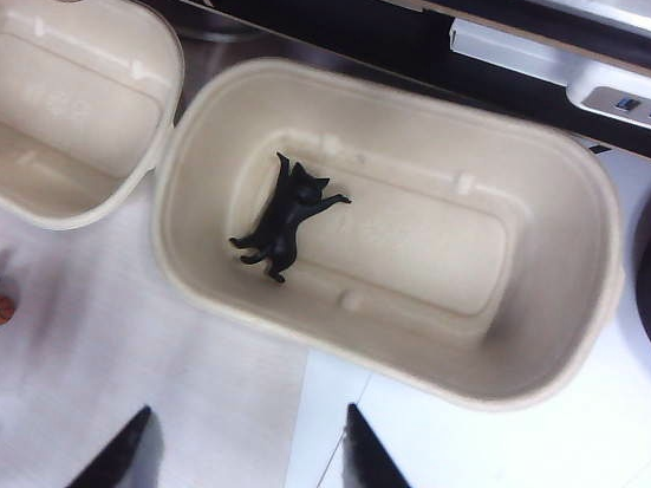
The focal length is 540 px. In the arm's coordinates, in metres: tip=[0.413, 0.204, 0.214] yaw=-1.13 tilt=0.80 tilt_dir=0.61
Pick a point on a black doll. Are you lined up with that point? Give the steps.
Black doll: pixel (282, 220)
Going straight down, the gripper lands at: (339, 367)
Offset right in the image ≈ -0.030 m
Offset up in the image ≈ 0.066 m
Image right, in the arm's axes = (cos(yaw), sin(yaw)) = (cos(-1.13), sin(-1.13)) = (0.427, -0.904)
Image up, in the arm's axes = (-sin(yaw), cos(yaw)) = (0.904, 0.427)
Move = offset right · image right + offset up · image up = -0.030 · (0.427, -0.904) + 0.066 · (0.904, 0.427) = (0.047, 0.055) m
New position = tip + move = (0.413, 0.204) + (0.047, 0.055) = (0.460, 0.259) m
Distance to move = √(0.047² + 0.055²) = 0.072 m
Lined up (within 0.02 m)? 0.072 ≥ 0.02, so no
